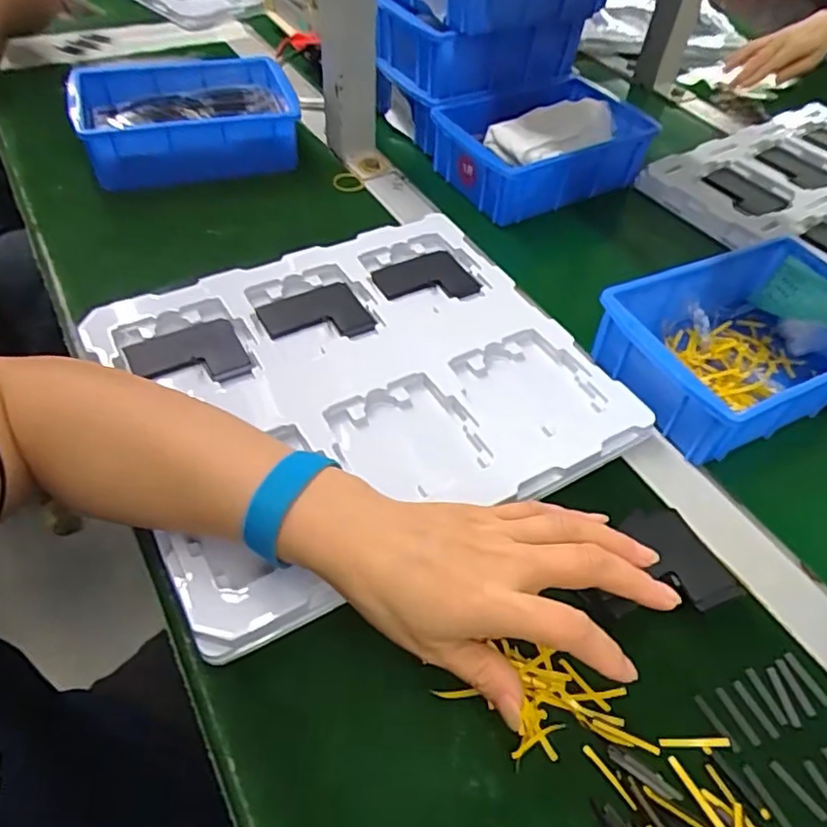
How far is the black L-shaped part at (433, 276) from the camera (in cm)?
52.0
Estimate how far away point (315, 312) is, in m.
0.485
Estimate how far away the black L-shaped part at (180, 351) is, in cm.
44.7
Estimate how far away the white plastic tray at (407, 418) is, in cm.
44.3
